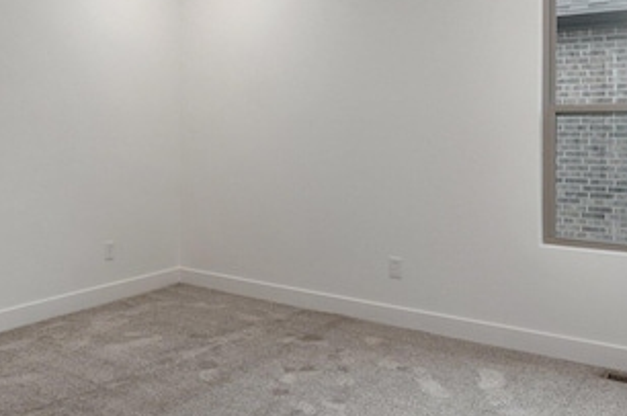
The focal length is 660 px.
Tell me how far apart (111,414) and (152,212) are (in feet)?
7.80

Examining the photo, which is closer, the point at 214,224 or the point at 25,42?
the point at 25,42

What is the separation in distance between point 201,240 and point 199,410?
239cm

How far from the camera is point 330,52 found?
14.8ft

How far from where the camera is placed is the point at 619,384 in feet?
11.9

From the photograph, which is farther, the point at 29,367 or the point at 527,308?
the point at 527,308

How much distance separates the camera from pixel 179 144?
5.26 m

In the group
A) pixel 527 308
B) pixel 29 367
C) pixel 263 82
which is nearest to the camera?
pixel 29 367

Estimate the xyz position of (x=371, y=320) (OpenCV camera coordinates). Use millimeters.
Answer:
(356, 724, 4517)

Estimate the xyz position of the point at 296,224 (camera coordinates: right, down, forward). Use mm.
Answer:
(-144, 109, 4795)

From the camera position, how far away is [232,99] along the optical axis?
4963mm

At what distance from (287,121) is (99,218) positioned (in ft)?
5.03

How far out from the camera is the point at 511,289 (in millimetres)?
4079

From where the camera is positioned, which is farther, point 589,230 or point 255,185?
point 255,185

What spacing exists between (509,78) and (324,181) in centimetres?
137

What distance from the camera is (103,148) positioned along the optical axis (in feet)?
15.1

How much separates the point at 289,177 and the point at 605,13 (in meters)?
2.19

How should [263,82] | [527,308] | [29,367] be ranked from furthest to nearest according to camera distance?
1. [263,82]
2. [527,308]
3. [29,367]

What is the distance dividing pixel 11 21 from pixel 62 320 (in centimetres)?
197

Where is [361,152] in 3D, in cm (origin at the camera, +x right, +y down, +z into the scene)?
(30, -38, 448)

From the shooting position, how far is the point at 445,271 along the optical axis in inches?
168

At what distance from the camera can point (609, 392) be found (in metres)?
3.49

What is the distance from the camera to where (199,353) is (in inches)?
147
